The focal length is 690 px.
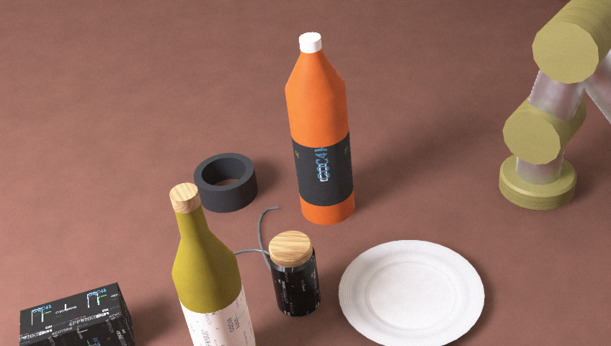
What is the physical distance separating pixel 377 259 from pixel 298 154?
195 mm

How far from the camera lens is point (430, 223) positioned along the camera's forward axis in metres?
1.086

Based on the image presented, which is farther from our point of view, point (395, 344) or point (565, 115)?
point (565, 115)

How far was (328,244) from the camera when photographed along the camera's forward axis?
1073mm

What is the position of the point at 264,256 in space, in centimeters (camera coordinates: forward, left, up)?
(105.9, 6.2, -12.8)

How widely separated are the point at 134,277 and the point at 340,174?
1.159ft

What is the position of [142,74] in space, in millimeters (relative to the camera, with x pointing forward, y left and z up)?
(1554, 367, 221)

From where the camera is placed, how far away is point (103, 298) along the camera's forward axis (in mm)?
928

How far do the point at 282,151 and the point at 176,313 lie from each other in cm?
39.6

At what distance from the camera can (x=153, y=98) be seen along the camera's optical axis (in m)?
1.468

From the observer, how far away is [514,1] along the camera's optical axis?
1.648 metres

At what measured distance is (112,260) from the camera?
1.093m

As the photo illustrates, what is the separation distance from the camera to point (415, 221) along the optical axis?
3.583 feet

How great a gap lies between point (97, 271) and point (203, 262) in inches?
15.15

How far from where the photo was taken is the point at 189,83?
150.2 centimetres

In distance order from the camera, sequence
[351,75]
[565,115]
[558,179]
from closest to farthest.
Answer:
[565,115]
[558,179]
[351,75]

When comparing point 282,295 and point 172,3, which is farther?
point 172,3

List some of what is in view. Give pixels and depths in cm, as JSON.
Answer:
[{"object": "jar", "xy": [294, 273], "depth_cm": 90.4}, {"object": "bottle", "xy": [207, 278], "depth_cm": 76.6}, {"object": "plate", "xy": [411, 294], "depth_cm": 97.2}]
